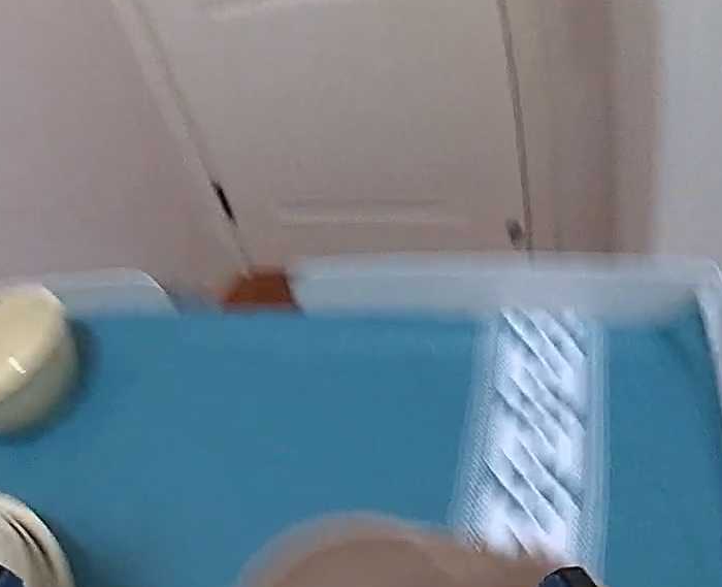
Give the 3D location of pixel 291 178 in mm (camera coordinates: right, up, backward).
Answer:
(-159, 273, -1477)

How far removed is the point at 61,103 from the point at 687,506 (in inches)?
47.34

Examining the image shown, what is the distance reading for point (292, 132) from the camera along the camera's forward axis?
4.542 ft

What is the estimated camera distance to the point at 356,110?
130.8cm

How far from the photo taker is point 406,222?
4.833 feet

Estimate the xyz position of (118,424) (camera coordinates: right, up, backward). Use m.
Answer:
(-0.148, -0.079, -0.361)

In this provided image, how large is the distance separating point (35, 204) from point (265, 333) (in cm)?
86.2

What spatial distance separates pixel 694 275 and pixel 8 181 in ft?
3.463

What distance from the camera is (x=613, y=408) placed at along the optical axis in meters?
0.297

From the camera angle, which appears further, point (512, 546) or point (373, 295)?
point (373, 295)

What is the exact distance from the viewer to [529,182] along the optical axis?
1.300 meters

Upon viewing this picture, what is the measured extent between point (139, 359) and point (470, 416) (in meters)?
0.220

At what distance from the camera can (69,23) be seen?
3.573 feet

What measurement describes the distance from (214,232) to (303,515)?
1.373 m

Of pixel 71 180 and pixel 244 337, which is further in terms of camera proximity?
pixel 71 180

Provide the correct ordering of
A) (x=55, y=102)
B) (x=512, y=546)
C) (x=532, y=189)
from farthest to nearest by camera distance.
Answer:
(x=532, y=189), (x=55, y=102), (x=512, y=546)

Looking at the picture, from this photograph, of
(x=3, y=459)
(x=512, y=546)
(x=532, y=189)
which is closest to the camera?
(x=512, y=546)

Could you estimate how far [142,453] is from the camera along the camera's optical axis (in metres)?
0.339

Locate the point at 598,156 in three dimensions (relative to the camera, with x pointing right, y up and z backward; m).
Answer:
(0.487, 0.288, -1.209)

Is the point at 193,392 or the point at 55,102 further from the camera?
the point at 55,102

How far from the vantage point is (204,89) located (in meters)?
1.357

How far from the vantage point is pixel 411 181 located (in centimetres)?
138.7

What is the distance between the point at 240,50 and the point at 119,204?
42.1cm
